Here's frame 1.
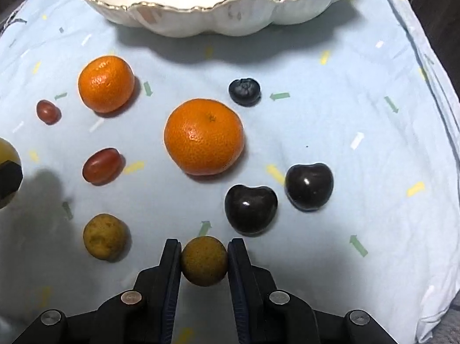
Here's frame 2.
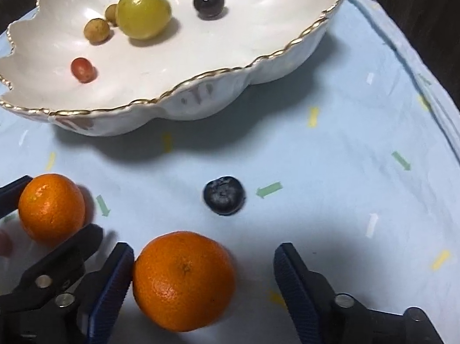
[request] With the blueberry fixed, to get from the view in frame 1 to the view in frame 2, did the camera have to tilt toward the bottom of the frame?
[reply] no
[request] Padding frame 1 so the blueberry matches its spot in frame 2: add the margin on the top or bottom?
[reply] top
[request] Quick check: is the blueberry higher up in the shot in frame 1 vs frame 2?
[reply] yes
